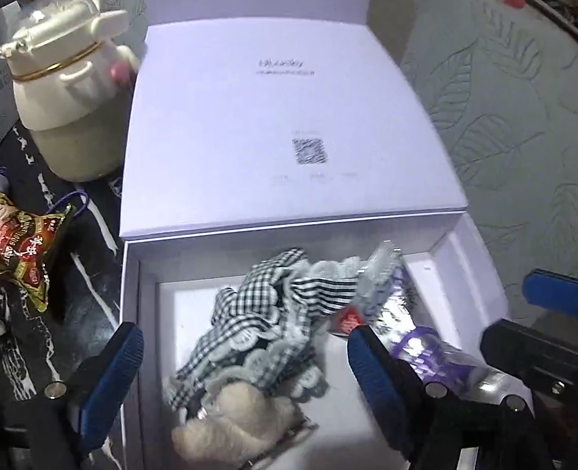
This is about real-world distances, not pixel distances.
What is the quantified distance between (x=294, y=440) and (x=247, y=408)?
2.73 inches

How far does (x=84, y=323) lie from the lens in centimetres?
17.4

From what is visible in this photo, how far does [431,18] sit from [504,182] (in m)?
0.229

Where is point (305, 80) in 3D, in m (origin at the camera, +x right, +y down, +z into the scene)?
(0.015, -0.115, 0.212)

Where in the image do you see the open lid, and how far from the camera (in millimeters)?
(284, 113), 195 millimeters

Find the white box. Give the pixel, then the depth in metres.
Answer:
[133,305], 0.144 metres

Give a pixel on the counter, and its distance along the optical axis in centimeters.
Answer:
(82, 255), 20.0 centimeters

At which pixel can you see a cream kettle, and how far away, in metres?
[67, 93], 0.155 metres

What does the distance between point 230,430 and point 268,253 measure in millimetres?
104

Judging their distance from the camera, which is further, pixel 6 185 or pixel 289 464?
pixel 6 185

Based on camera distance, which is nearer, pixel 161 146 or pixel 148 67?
pixel 161 146

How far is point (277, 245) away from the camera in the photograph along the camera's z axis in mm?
180

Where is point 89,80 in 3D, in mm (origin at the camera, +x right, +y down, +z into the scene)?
(-132, -110, 162)

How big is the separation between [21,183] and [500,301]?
0.427m

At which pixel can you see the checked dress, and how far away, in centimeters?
(259, 356), 12.3 centimeters

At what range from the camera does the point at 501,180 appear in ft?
1.115

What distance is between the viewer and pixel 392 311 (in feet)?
0.544

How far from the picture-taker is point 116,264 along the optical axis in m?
0.202

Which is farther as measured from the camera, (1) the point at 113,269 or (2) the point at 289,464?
(1) the point at 113,269

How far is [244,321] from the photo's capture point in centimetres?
13.5

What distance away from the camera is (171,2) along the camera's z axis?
8.35 inches

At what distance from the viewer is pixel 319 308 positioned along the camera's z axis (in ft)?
0.529

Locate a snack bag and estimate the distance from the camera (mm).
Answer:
(11, 250), 152 mm
